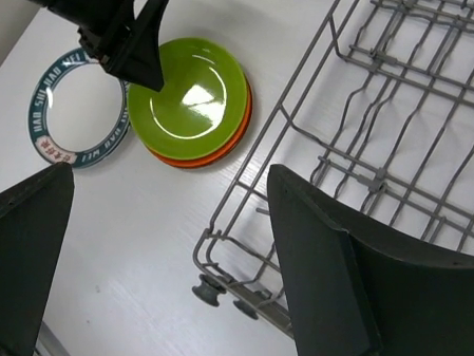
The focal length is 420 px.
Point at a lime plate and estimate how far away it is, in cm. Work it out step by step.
Location: (186, 122)
Opposite edges: (151, 150), (226, 52)
Size in the image = √((226 - 151)² + (150 - 52)²) = 123 px
True size ≈ 15.1 cm
Depth = focal length · true size / size in the image = 420 · 15.1 / 123 = 51.6 cm
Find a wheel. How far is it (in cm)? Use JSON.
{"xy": [209, 288], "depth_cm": 37.7}
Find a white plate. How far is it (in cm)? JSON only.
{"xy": [77, 112], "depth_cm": 60.6}
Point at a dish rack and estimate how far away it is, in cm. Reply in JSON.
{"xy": [392, 114], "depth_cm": 43.6}
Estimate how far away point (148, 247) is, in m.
0.51
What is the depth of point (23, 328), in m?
0.11
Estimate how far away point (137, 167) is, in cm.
54.3
